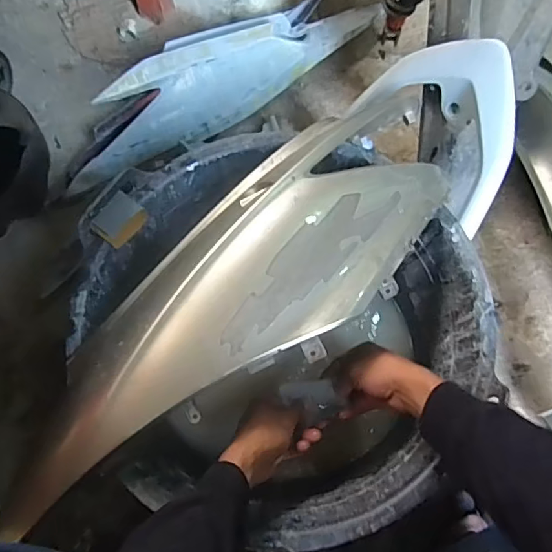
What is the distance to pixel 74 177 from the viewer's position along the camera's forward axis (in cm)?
85.4

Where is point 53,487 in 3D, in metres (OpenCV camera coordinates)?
(-0.214, 0.203, 0.466)

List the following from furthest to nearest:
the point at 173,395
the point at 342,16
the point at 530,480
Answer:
the point at 342,16 > the point at 173,395 > the point at 530,480

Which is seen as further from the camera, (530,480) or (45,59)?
(45,59)

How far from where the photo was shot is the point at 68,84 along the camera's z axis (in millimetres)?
982

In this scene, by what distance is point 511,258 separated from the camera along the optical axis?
0.854m

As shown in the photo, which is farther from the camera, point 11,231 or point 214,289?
point 11,231

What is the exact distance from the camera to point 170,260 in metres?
0.538

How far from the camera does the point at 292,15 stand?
973mm

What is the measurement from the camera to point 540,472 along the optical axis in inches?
13.63

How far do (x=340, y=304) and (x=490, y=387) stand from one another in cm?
18.9

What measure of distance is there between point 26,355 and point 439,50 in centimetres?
74.3

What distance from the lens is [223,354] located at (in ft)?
1.520

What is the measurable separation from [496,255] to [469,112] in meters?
0.279

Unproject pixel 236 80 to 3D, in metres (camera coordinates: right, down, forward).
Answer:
(-0.068, -0.331, 0.866)

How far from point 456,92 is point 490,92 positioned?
0.163 feet

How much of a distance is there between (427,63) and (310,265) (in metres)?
0.381

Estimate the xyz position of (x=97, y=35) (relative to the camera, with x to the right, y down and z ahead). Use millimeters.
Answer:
(-341, -457, 979)

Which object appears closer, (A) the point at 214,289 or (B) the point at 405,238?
(A) the point at 214,289

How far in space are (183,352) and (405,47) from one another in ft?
2.834

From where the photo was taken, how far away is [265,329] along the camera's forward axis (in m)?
0.474

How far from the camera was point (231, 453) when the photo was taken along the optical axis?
47.0 cm

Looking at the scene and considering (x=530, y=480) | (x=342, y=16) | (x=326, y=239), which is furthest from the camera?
(x=342, y=16)
